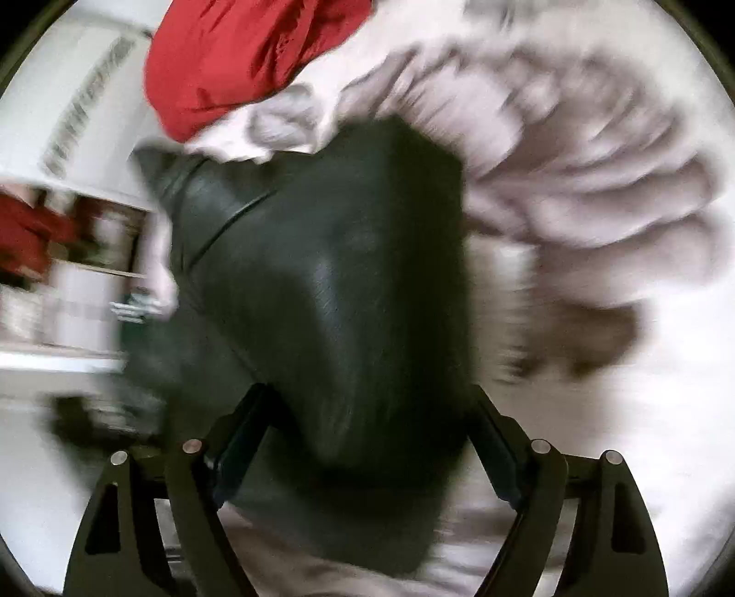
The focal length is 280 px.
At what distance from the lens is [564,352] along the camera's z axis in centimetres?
16.7

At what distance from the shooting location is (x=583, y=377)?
158mm

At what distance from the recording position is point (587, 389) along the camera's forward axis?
0.511 feet

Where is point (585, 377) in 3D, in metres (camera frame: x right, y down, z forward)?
(0.158, 0.050, 0.158)

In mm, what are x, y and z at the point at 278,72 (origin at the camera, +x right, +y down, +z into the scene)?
(-144, -386, 331)

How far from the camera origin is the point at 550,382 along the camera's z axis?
169 millimetres

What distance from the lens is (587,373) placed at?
0.515 feet

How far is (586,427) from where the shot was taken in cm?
15.2

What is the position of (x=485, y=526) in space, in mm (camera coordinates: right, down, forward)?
(96, 175, 163)

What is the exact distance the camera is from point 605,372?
0.493 feet

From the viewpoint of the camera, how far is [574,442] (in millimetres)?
154

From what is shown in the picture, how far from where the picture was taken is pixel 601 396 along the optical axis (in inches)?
5.91
